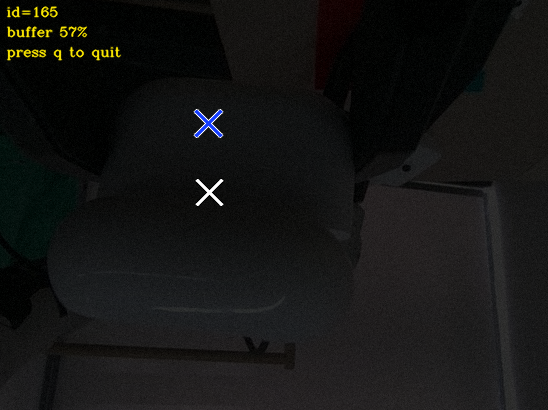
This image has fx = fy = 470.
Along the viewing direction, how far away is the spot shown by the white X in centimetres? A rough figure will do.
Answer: 9
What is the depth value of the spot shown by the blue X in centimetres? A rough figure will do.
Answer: 9
